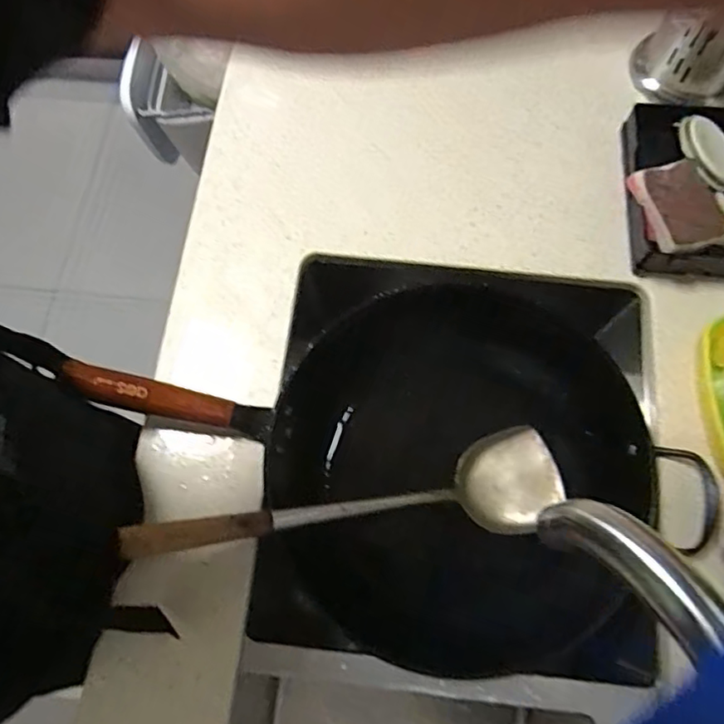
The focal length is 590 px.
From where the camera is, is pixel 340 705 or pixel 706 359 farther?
pixel 340 705

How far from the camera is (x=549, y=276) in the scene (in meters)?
0.606

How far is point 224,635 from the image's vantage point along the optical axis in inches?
19.55

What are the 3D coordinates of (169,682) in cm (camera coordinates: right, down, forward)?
(-15.7, 26.2, 48.5)

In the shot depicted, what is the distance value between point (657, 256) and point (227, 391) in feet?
1.418

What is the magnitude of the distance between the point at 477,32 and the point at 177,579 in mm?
472

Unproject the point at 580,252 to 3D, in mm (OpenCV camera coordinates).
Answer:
(227, -113, 614)

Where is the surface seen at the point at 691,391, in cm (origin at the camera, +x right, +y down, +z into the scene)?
(30.9, 2.8, 55.7)

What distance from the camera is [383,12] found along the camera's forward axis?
174 mm

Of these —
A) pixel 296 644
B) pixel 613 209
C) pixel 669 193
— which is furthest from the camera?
pixel 613 209

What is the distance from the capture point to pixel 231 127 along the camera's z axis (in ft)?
2.164

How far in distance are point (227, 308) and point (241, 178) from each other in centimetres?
15.1

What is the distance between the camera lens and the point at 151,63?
0.824 metres

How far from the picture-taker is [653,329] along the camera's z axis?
59.0 centimetres

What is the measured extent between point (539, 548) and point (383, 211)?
1.246 feet

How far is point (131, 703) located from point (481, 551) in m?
0.329

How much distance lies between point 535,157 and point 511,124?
0.052m

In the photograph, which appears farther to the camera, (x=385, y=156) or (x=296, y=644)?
(x=385, y=156)

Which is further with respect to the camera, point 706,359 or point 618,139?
point 618,139

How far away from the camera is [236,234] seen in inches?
24.47

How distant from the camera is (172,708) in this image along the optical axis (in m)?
0.479

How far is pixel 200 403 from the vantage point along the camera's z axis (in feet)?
1.716

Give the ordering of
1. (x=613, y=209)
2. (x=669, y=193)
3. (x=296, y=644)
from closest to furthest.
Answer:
(x=296, y=644) → (x=669, y=193) → (x=613, y=209)
